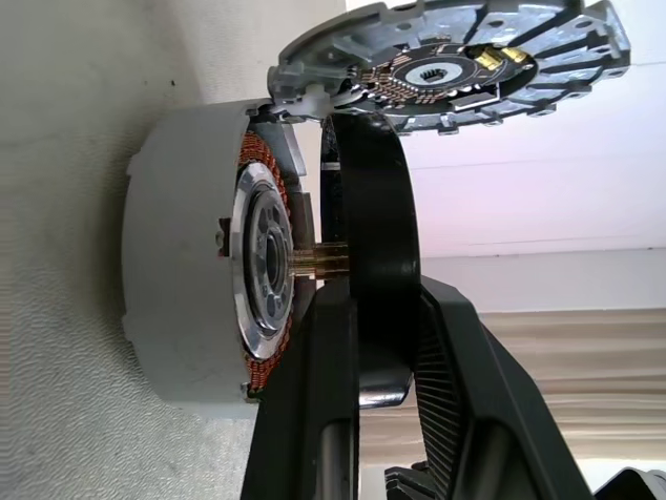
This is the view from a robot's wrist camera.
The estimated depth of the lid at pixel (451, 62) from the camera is 0.11 m.
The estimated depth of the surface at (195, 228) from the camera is 0.09 m.
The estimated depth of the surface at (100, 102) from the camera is 0.09 m.
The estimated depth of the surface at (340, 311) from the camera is 0.08 m.
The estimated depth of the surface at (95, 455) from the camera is 0.09 m.
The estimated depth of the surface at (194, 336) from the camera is 0.09 m.
